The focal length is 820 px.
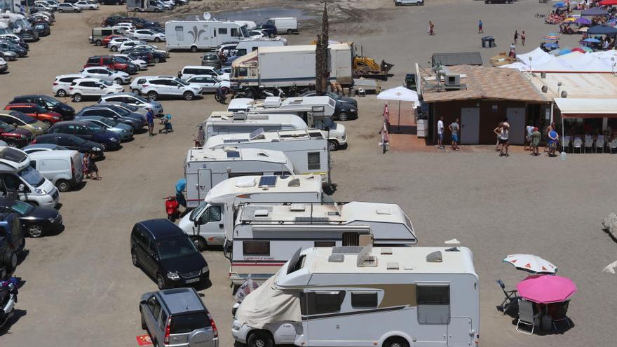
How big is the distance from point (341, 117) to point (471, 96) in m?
7.35

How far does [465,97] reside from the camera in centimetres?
3191

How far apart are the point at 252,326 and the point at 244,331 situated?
0.71 feet

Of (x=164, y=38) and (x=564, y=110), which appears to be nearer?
(x=564, y=110)

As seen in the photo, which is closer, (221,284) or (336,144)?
(221,284)

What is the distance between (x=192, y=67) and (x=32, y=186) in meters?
22.0

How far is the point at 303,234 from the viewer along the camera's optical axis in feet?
58.9

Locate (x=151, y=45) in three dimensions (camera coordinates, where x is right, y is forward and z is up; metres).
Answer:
(-11.34, 59.19, 9.19)

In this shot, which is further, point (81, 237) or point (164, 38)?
point (164, 38)

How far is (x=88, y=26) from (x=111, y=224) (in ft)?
170

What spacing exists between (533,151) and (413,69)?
2081 cm

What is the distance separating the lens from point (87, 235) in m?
23.1

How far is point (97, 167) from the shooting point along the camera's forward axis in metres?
30.6

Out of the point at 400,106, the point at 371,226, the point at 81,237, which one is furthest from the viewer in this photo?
the point at 400,106

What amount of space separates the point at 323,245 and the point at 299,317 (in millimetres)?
2865

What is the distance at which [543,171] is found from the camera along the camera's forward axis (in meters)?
28.4

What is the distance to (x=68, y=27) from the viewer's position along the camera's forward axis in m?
70.7

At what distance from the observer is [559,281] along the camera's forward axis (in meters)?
16.6

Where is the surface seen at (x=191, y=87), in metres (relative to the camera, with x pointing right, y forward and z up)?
(-6.12, 42.84, 4.50)

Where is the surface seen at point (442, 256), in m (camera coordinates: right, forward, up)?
(2.53, 15.55, -1.58)

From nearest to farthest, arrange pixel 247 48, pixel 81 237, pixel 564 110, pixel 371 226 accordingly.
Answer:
pixel 371 226 → pixel 81 237 → pixel 564 110 → pixel 247 48

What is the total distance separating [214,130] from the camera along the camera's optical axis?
1114 inches

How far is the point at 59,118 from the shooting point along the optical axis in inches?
1457
